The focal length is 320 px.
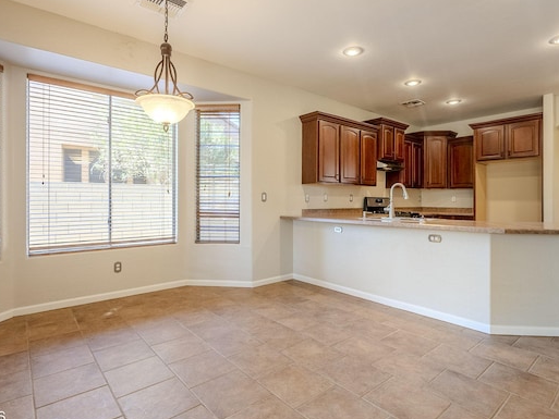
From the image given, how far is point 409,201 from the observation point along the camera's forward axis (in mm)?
6787

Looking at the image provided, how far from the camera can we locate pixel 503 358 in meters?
2.38

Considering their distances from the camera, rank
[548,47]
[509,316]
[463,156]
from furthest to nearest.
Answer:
[463,156]
[548,47]
[509,316]

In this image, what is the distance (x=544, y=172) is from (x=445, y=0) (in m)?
3.59

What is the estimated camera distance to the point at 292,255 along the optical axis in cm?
470

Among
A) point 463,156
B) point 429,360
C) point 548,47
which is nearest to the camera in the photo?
point 429,360

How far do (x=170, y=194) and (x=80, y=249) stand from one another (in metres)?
1.19

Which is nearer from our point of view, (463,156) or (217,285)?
(217,285)

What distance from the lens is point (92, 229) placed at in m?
3.59

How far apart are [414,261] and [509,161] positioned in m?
3.66

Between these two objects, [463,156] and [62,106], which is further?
[463,156]

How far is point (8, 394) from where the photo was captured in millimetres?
1886

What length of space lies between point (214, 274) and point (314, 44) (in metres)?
2.99

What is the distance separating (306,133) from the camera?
4647 millimetres

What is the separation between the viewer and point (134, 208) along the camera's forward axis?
153 inches

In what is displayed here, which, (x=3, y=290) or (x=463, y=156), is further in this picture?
(x=463, y=156)

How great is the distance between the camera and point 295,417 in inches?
67.6

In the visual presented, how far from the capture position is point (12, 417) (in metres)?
1.69

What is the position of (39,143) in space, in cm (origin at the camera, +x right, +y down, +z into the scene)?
(-243, -67, 325)

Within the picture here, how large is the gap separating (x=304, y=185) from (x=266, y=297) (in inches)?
70.6

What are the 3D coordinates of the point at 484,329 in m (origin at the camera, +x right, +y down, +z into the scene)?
(1.78, 1.04, 2.86)

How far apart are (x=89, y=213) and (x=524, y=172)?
671 centimetres

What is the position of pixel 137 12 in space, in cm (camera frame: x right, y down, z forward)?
(-124, -172, 280)
